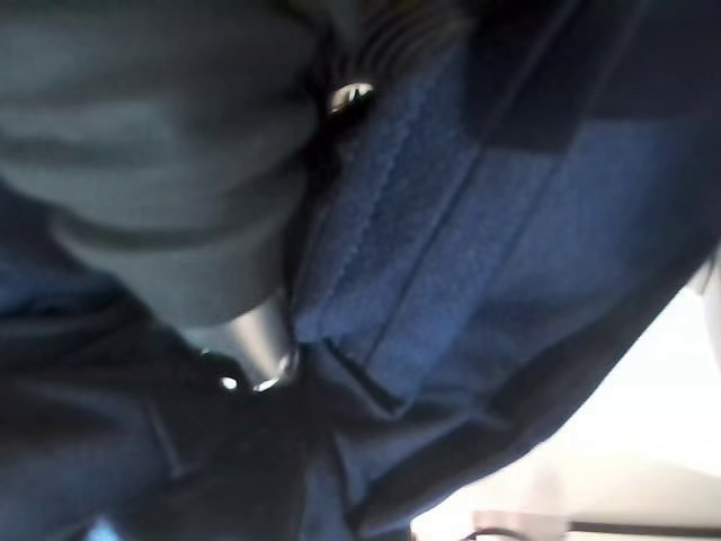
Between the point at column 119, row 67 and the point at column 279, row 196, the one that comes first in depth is the point at column 119, row 67.
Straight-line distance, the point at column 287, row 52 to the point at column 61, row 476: 10 cm.
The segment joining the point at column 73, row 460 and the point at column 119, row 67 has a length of 8 cm.
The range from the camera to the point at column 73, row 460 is 8 cm.
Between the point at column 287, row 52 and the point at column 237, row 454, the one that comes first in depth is the point at column 287, row 52.
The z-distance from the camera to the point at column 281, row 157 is 7 cm.
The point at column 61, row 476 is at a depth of 8 cm.
